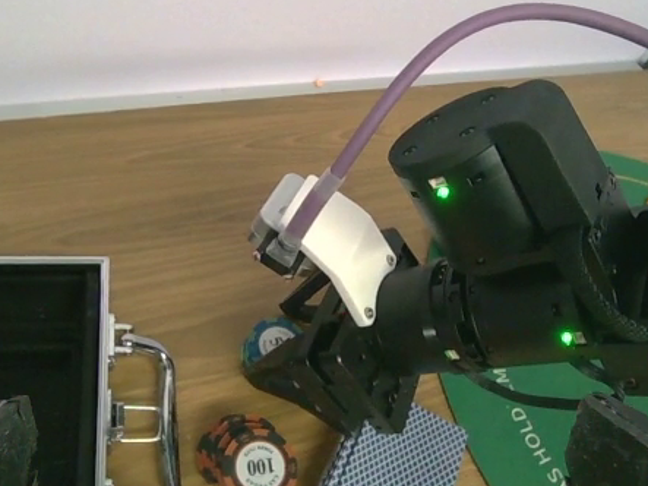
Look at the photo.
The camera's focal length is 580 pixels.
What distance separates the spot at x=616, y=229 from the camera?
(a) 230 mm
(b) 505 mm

a

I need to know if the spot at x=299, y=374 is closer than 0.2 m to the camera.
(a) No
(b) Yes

a

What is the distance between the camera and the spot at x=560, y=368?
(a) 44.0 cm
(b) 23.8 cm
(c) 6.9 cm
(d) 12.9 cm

a

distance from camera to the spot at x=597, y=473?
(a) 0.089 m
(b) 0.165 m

a

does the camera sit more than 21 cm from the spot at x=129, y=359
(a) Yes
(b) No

a

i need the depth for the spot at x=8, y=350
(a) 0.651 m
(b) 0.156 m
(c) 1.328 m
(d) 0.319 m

d

